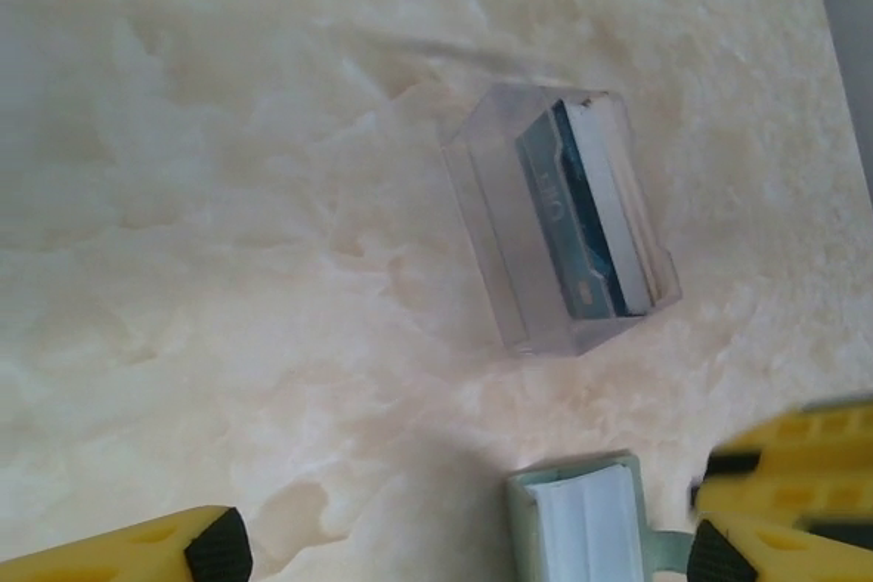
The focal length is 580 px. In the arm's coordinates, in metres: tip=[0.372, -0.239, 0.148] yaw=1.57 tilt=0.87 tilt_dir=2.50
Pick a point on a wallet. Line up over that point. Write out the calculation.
Wallet: at (584, 573)
Spot straight below the gripper: (241, 489)
Offset right in the picture ≈ 0.152 m
Offset up in the picture ≈ -0.042 m
Picture right, in the arm's axes = (cos(yaw), sin(yaw)) = (cos(1.57), sin(1.57)) = (0.001, 1.000)
Picture up, in the arm's axes = (-sin(yaw), cos(yaw)) = (-1.000, 0.001)
Move = offset right × picture right + offset up × picture up = 0.152 × (0.001, 1.000) + (-0.042) × (-1.000, 0.001) = (0.042, 0.152) m
New position = tip + move = (0.372, -0.239) + (0.042, 0.152) = (0.414, -0.087) m
Length of the move = √(0.042² + 0.152²) = 0.158 m
Lined up before moving (within 0.02 m)? 0.158 ≥ 0.02, so no
